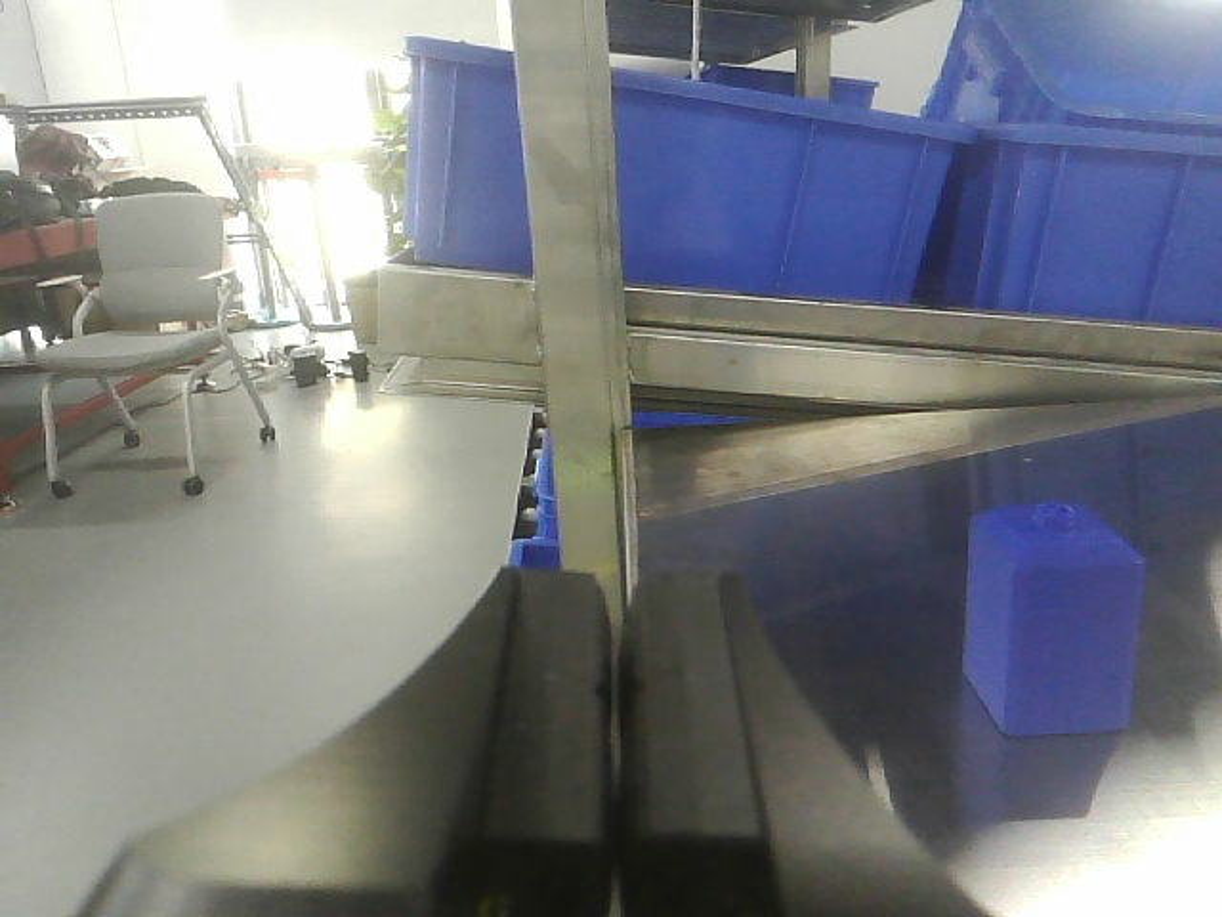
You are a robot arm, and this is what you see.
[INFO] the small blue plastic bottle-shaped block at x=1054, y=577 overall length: 80 millimeters
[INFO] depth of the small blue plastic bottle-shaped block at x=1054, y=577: 318 millimeters
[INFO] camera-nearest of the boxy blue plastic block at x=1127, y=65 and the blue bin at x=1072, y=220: the blue bin
